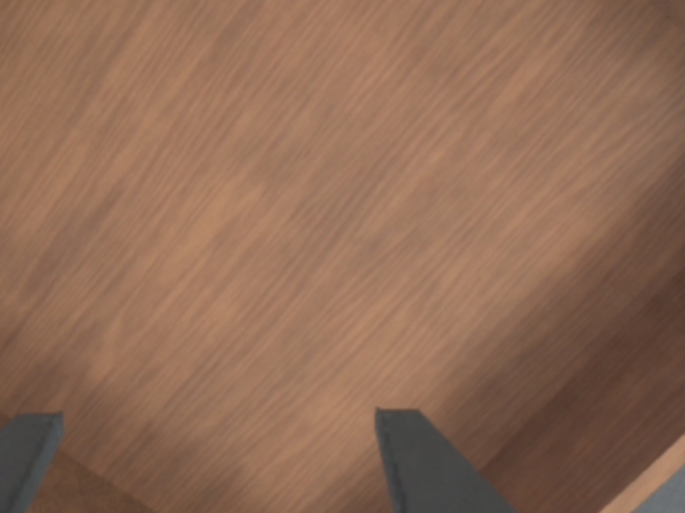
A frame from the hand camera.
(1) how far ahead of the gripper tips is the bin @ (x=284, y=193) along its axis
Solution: 17.5cm
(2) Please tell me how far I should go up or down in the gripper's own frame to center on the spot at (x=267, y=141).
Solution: up: 1.5cm
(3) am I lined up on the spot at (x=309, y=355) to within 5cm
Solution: no
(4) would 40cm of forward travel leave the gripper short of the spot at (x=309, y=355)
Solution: no
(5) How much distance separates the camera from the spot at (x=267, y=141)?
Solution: 29.8cm
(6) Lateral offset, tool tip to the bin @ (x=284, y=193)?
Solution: right: 1.3cm
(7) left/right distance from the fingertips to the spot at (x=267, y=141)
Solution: right: 0.6cm
